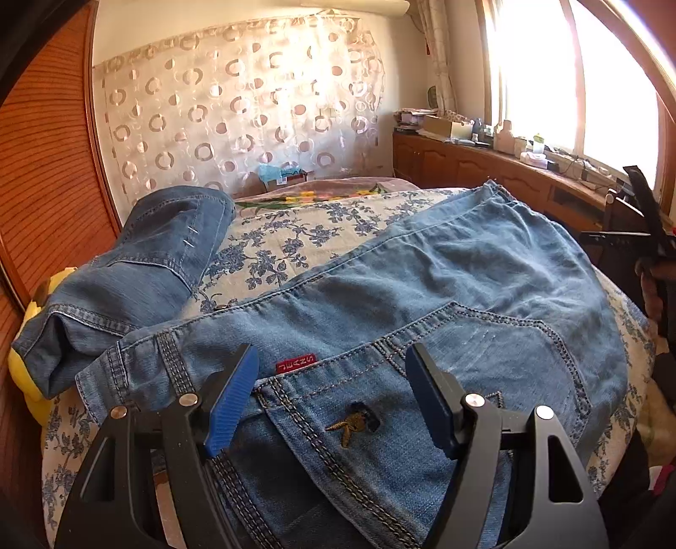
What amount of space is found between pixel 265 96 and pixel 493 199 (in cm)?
179.0

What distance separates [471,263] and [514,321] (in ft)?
0.256

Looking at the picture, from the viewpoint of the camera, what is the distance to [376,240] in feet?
0.808

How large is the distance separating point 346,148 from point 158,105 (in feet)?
4.867

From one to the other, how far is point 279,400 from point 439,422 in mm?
78

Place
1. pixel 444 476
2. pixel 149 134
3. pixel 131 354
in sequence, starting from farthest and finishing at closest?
pixel 149 134
pixel 131 354
pixel 444 476

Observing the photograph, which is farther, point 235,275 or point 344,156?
point 344,156

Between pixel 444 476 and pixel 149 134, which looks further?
pixel 149 134

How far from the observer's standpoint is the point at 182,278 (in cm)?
19.8

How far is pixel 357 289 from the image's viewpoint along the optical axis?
180 millimetres

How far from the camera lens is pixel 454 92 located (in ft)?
4.756

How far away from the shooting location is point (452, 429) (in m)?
0.062

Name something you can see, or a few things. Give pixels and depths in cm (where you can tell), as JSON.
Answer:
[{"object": "window", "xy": [571, 85]}, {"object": "red label", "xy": [296, 363], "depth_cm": 13.6}, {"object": "slatted wardrobe", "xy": [42, 148]}, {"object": "bed", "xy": [296, 228], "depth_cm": 32.4}, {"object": "pants", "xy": [423, 296], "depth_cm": 17.9}, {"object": "yellow plush toy", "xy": [25, 380]}]

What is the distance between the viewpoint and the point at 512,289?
0.175 m

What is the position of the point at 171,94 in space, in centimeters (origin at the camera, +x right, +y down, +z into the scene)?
(-111.0, -130.7, 118.3)

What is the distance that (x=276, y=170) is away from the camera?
5.562ft

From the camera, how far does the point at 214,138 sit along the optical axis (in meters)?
1.501

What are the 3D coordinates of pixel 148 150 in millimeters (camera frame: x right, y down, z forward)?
(-1314, -955, 1337)
